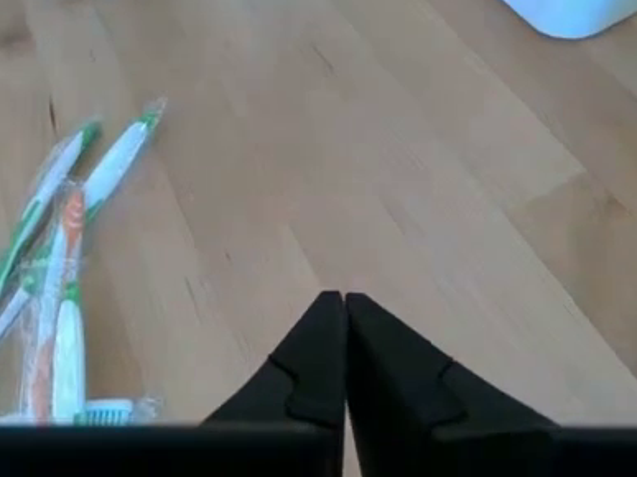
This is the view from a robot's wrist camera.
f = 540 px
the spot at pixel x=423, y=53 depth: 31.0cm
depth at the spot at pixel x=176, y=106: 31.7cm
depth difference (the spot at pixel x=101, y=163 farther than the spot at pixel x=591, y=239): 4.2cm
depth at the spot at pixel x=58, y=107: 33.0cm
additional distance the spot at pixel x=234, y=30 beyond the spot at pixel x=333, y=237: 7.4cm
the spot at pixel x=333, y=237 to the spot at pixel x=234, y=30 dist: 16.4cm
